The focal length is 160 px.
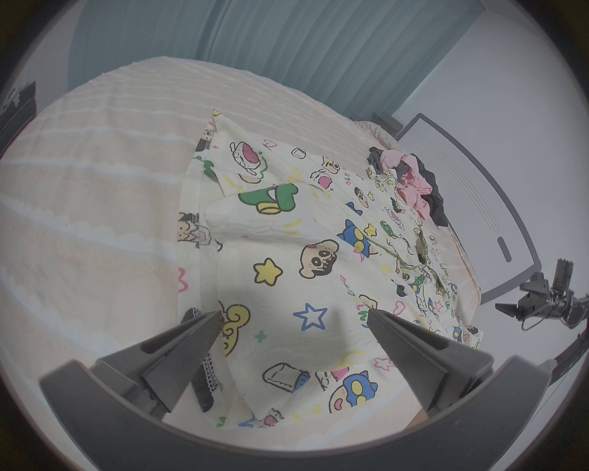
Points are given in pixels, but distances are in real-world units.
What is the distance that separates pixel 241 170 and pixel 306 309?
17.1 cm

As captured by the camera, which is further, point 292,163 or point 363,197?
point 363,197

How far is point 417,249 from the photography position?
31.6cm

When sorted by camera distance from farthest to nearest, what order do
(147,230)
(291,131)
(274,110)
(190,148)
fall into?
(274,110), (291,131), (190,148), (147,230)

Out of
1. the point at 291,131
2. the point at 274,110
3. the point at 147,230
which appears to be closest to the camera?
the point at 147,230

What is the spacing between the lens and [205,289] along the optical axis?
0.102 metres

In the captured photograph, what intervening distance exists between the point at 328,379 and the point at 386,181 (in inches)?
19.31

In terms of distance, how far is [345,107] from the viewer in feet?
3.880

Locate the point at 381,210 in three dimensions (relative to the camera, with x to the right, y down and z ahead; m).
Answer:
(0.183, -0.052, 0.305)

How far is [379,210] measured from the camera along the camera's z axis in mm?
304

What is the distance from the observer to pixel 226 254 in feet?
0.405

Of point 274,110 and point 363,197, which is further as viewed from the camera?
point 274,110

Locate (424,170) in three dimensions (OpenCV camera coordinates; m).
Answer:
(0.660, -0.327, 0.629)

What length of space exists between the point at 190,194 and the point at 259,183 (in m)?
0.073

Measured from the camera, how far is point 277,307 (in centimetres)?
11.8

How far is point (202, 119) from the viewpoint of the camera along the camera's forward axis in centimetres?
20.7

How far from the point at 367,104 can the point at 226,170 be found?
180.1 centimetres

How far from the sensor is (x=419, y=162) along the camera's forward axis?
650 millimetres

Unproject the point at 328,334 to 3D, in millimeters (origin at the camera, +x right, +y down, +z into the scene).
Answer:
(28, 79, 113)

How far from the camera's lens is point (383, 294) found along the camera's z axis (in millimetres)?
165

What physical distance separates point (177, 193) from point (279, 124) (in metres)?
0.293

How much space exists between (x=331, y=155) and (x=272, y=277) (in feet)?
1.094
